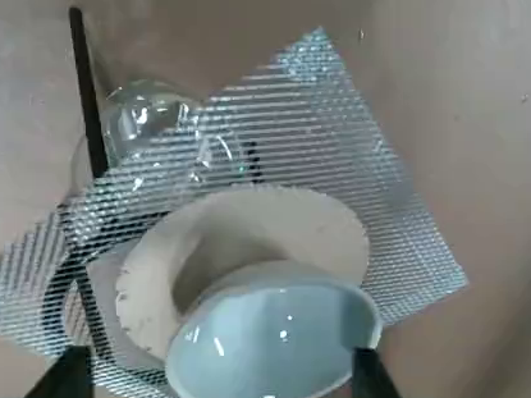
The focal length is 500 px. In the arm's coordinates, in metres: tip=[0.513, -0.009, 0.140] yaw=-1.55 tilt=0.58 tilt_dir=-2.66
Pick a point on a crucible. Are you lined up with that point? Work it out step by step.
Crucible: at (269, 346)
Where the gripper would land: (225, 360)
Error right in the picture ≈ 0.012 m
Error up in the picture ≈ 0.011 m
Picture right, in the arm's axes = (cos(yaw), sin(yaw)) = (cos(-1.55), sin(-1.55)) = (0.021, -1.000)
Picture up, in the arm's axes = (-sin(yaw), cos(yaw)) = (1.000, 0.021)
Move = error right × picture right + error up × picture up = 0.012 × (0.021, -1.000) + 0.011 × (1.000, 0.021) = (0.011, -0.012) m
New position = tip + move = (0.513, -0.009) + (0.011, -0.012) = (0.524, -0.021) m
Distance to move = √(0.011² + (-0.012)²) = 0.016 m
Lined up (within 0.02 m)? 0.016 < 0.02, so yes
